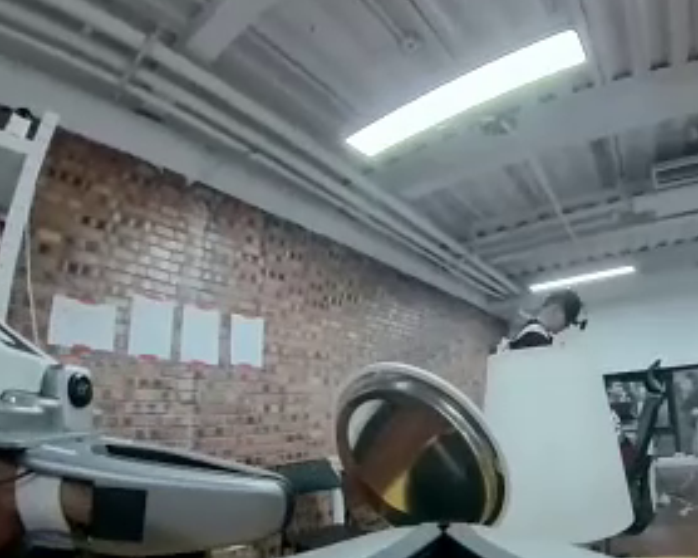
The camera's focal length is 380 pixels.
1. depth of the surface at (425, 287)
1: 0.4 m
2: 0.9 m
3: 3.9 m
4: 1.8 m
3
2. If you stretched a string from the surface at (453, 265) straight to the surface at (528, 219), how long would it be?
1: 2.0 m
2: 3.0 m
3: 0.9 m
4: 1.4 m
3
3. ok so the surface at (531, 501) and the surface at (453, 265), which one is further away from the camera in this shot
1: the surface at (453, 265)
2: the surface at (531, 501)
1
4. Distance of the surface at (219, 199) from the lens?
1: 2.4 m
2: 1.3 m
1
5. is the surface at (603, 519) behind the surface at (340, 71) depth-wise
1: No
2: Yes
1
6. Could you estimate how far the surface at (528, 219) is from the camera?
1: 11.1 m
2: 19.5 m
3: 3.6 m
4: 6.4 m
3
